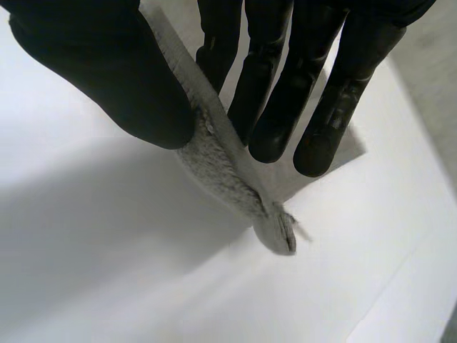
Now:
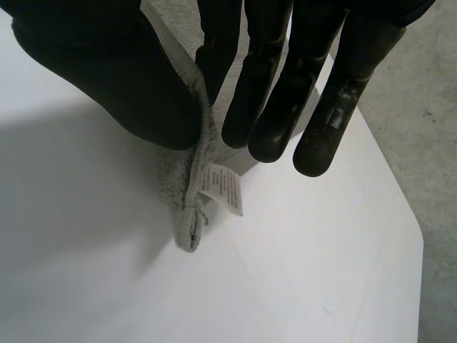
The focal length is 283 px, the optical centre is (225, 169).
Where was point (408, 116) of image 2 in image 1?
out of view
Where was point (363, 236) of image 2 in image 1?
[391, 242]
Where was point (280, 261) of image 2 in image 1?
[297, 257]
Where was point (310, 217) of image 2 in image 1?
[333, 224]
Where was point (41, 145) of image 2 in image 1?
[142, 176]
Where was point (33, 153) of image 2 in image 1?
[138, 181]
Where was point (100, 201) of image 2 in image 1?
[172, 209]
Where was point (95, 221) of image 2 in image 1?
[169, 222]
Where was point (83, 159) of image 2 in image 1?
[163, 183]
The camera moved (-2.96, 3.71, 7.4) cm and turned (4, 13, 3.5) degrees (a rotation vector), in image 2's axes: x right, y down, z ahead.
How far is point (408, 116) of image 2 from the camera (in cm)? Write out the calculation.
Match in image 1: out of view, so can't triangulate
Estimated depth ≈ 57.5 cm
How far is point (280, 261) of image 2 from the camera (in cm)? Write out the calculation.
Match in image 1: (297, 257)
Lens distortion: small
With the camera's turn undone = (297, 257) rotated by (-4, -13, -3.5) degrees = (238, 273)
Parallax in x = 238 − 280 = -42 px
Pixels from centre = 238 − 225 = 13 px
Depth = (focal length × move right − pixels from centre × move ahead) ÷ parallax = (283 × (-2.96) − 13 × 7.4) ÷ (-42) = (-837.68 − 96.2) ÷ (-42) = -933.88 ÷ (-42) = 22.2 cm
